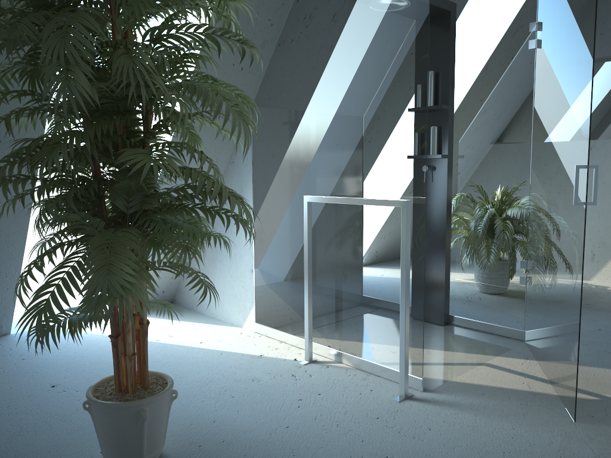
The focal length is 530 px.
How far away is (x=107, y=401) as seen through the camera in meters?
1.72

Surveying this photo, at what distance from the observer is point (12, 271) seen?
2930 millimetres

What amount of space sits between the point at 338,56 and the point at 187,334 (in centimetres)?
183

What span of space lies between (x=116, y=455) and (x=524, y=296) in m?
2.30

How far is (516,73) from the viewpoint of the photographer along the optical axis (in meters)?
2.95

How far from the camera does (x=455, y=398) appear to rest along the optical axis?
2.30m

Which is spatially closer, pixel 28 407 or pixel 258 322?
pixel 28 407

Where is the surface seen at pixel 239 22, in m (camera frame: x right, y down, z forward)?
(-0.33, -1.05, 2.68)

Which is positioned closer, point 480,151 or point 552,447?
point 552,447

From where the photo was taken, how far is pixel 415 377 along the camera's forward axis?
238cm

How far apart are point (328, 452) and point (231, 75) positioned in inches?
77.6

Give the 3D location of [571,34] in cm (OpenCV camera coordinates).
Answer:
(110, -81, 220)

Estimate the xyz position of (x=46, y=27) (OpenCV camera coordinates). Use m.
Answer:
(-0.67, -0.52, 1.36)

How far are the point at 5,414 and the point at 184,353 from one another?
916 mm

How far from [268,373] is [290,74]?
156 centimetres

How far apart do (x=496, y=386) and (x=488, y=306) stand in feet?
2.79

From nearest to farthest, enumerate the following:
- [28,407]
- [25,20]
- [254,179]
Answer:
[25,20] < [28,407] < [254,179]

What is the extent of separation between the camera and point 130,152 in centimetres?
136

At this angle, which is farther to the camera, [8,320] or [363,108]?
[8,320]

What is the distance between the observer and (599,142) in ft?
14.8

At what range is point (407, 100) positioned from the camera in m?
2.30

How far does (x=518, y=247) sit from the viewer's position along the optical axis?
3.02 meters

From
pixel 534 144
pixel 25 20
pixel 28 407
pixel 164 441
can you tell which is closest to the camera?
pixel 25 20
